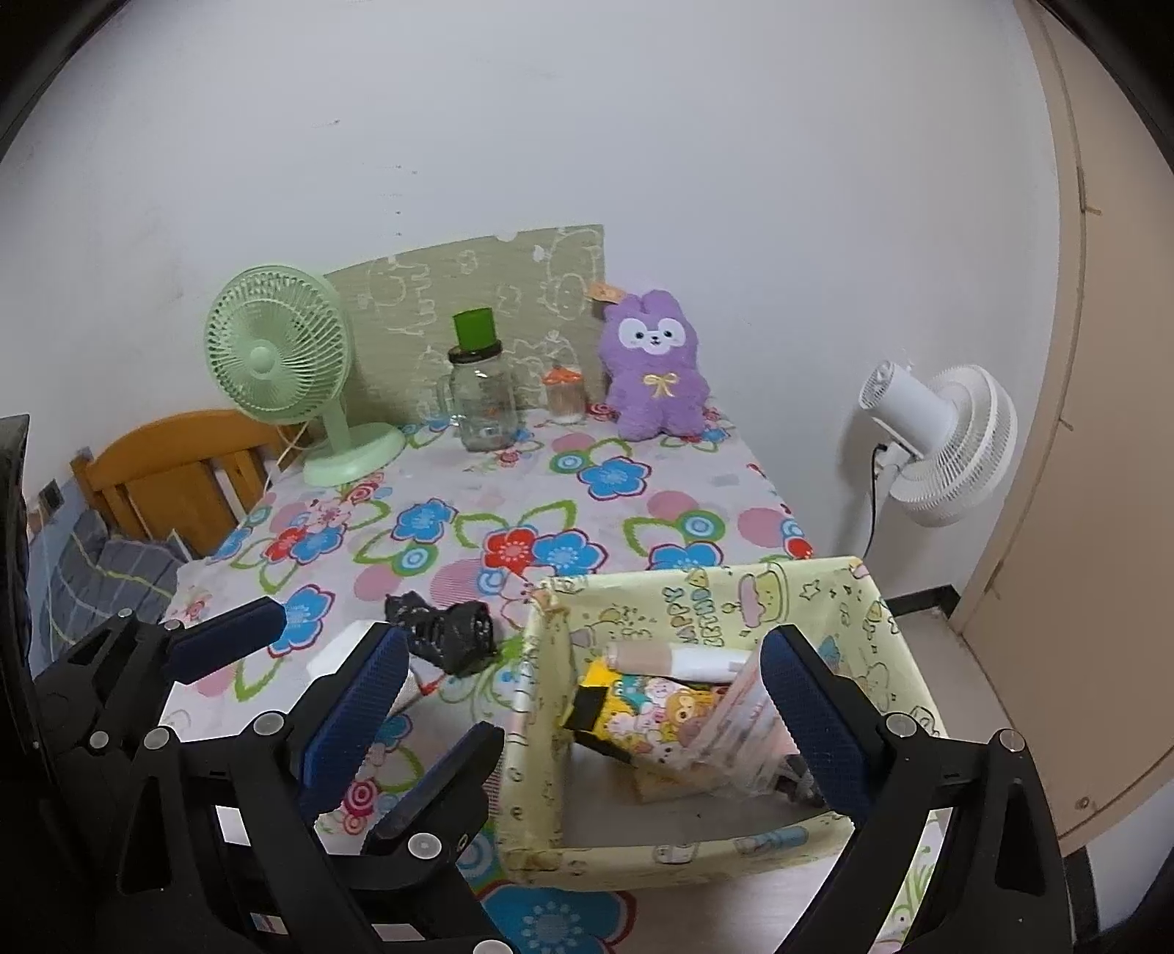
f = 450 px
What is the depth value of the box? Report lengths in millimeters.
245
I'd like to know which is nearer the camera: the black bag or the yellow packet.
yellow packet
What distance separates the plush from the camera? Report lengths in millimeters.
563
